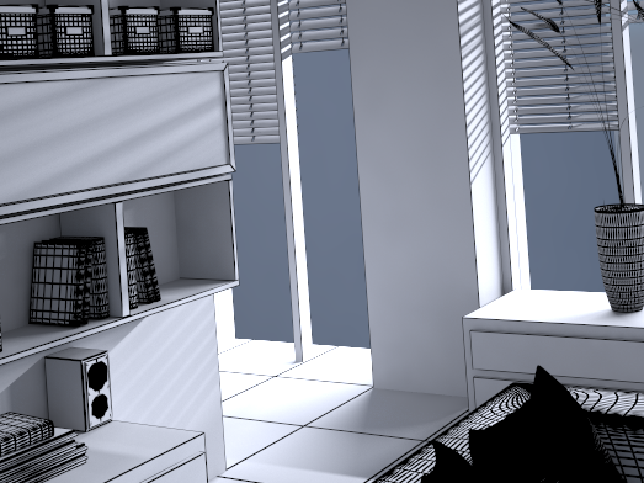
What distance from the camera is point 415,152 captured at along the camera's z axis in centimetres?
509

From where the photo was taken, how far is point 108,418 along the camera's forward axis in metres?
3.74

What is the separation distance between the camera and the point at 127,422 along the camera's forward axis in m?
4.07

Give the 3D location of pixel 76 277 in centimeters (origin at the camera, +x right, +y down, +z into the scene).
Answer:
(-76, 10, 352)

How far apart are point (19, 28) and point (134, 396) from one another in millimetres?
1478

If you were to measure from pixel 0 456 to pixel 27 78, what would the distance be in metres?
1.05

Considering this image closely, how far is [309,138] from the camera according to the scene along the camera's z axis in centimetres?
1228

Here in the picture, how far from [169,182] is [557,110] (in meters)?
2.14

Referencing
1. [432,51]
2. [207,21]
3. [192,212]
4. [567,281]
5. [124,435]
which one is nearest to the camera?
[124,435]

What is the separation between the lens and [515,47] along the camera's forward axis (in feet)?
16.8

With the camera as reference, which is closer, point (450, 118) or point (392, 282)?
point (450, 118)

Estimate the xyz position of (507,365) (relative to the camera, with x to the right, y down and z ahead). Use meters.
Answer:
(0.78, 0.51, 4.63)

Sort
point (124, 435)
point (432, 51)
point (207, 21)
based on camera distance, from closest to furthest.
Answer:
point (124, 435)
point (207, 21)
point (432, 51)

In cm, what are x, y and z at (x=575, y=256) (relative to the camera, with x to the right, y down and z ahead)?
(385, 24, 1651)

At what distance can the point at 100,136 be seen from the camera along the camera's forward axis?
137 inches

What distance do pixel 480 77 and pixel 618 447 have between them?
241 cm

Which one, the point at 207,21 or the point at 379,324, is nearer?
the point at 207,21

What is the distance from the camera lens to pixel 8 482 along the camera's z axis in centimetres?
316

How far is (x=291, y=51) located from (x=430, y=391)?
1.95 m

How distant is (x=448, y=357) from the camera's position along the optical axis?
5.18m

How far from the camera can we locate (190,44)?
3.83m

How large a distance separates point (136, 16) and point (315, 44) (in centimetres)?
230

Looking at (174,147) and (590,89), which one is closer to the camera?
(174,147)
